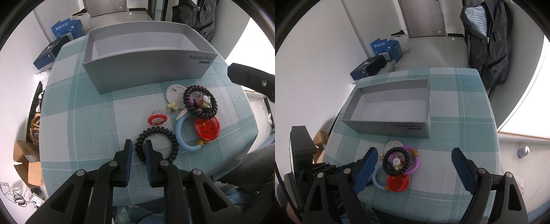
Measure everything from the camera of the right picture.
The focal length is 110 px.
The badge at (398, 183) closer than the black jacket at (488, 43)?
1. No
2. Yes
2
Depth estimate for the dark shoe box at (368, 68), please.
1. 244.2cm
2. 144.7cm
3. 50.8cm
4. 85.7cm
4
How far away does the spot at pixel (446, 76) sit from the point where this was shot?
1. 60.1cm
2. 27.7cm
2
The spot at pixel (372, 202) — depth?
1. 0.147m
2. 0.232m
1
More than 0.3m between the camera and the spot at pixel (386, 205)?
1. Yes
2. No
2
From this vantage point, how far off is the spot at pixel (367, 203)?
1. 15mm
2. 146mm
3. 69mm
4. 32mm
2
